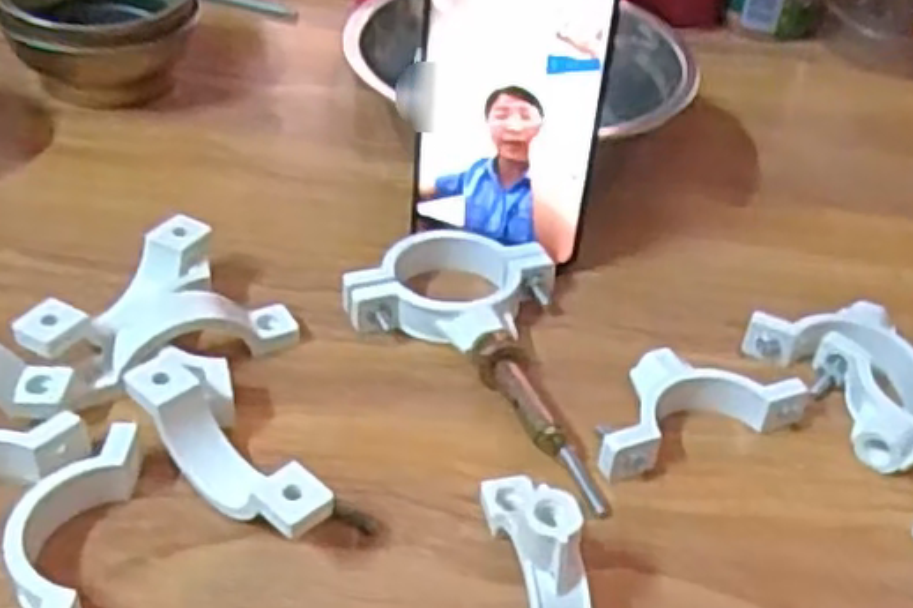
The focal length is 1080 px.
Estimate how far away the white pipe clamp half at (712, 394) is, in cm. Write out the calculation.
Edges: (598, 461), (810, 390)
Physical size ≈ 8.6 cm
Size in pixels = √((810 - 598)² + (461 - 390)²) = 224 px
Distance from the camera = focal length × physical size / size in pixels = 1080 × 8.6 / 224 = 41.5 cm
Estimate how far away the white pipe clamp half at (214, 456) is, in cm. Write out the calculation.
Edges: (150, 358), (299, 537)
Physical size ≈ 7.9 cm
Size in pixels = √((299 - 150)² + (537 - 358)²) = 233 px
Distance from the camera = focal length × physical size / size in pixels = 1080 × 7.9 / 233 = 36.6 cm
